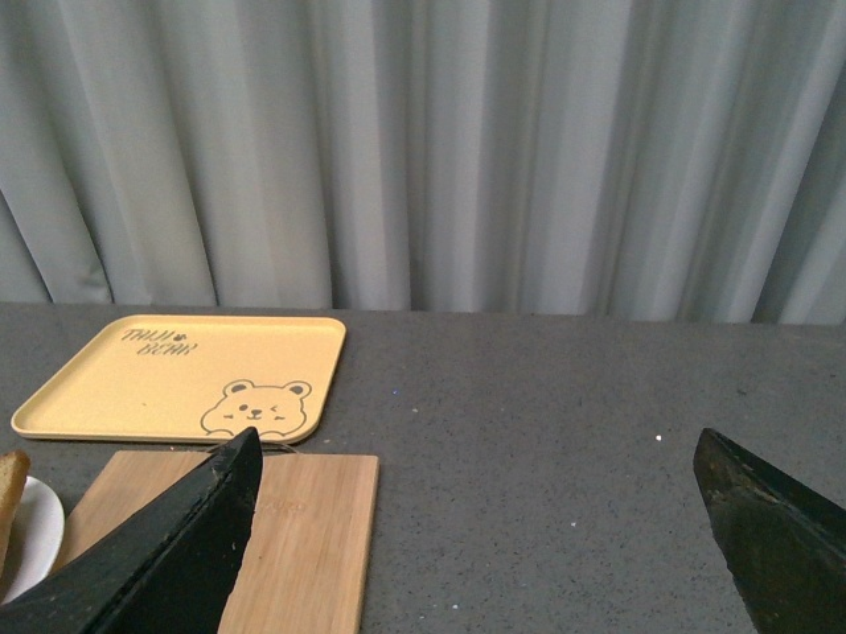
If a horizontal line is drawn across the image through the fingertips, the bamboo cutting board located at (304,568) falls below it.
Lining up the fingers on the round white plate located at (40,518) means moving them 0.301 m to the left and 0.259 m down.
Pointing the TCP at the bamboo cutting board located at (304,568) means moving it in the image down.
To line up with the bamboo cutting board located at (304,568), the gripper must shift left.
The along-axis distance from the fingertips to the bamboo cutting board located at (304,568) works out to 0.155 m.
